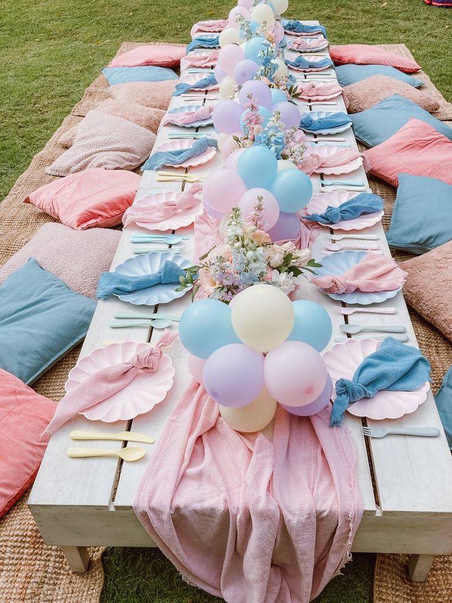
Which is at a greater distance from the camera, the blush velvet cushion seen at (88, 197) or the pink scalloped paper plate seen at (129, 394)?
Answer:
The blush velvet cushion
how long the beige textured cushion seen at (124, 113) in real life
Measure in meters.
Answer:
0.46 m
What is the true length of the flower arrangement seen at (247, 260), not its size in pixels? Measure in meters.
Answer:
0.31 m
Is the pink scalloped paper plate seen at (129, 394) small enough across to fit a 0.1 m opening? (yes/no)
Answer:
No
How far off is the pink knotted napkin seen at (107, 383) from whoever took this picture? Measure in meters.
Answer:
2.12 m
